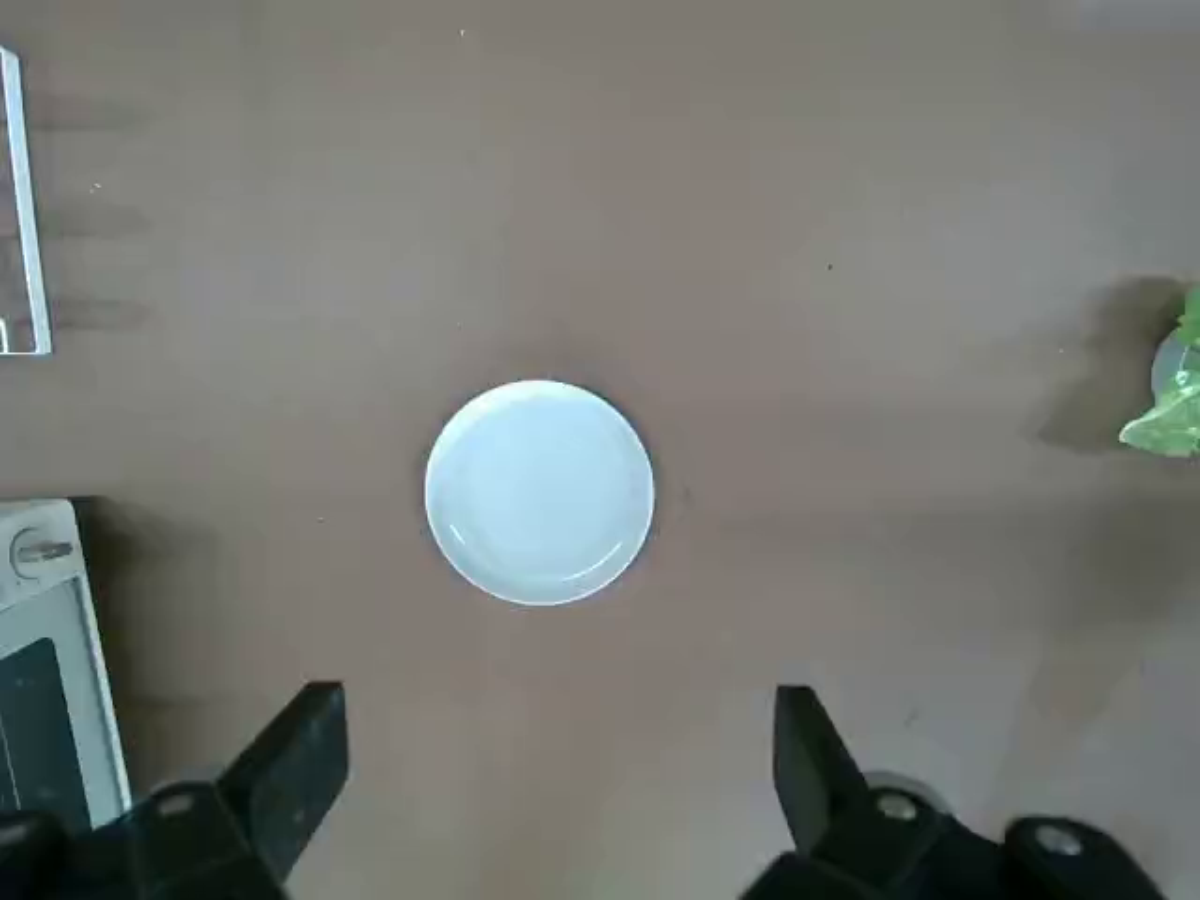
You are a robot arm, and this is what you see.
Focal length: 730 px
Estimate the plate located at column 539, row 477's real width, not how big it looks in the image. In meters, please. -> 0.18 meters
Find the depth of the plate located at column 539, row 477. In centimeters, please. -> 59 centimeters
